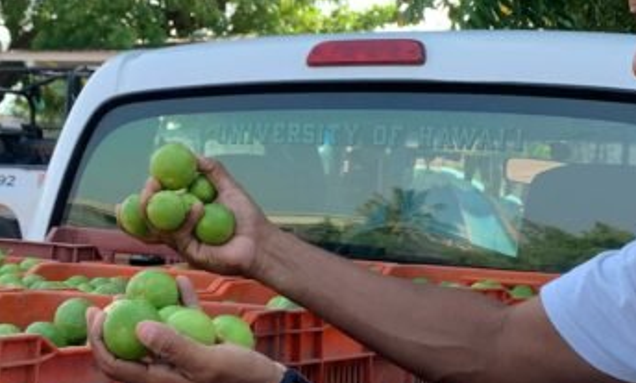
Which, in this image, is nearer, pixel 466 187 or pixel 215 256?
pixel 215 256

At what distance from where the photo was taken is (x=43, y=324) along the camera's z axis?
8.05 ft

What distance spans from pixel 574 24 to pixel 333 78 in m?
4.56

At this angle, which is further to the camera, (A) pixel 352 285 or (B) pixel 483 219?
(B) pixel 483 219

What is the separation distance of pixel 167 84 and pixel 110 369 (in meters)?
2.34

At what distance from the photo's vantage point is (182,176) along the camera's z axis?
2.89 m

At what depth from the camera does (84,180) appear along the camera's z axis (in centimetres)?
455

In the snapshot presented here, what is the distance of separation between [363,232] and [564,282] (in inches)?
56.6

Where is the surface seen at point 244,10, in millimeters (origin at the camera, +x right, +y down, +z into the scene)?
(-1507, -3737, 26682)

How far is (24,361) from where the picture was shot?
1.97 meters

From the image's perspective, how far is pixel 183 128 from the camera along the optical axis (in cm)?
426

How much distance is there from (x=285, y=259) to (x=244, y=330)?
0.49 meters

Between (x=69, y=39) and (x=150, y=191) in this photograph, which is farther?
(x=69, y=39)

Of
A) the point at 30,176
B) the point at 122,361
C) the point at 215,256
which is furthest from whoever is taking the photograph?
the point at 30,176

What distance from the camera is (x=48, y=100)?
68.7ft

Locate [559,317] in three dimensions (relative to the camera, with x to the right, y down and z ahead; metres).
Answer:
(0.48, 0.25, 2.57)

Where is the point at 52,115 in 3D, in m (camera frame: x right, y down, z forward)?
(-4.46, -1.28, 21.72)

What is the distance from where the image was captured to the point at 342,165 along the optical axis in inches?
157

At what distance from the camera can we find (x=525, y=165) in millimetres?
3764

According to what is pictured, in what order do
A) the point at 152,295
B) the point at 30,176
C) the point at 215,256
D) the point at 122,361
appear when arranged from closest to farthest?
the point at 122,361 → the point at 152,295 → the point at 215,256 → the point at 30,176

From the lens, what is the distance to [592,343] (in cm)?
254

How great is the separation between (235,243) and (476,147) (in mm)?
1183

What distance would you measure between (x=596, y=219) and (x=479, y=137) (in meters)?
0.41
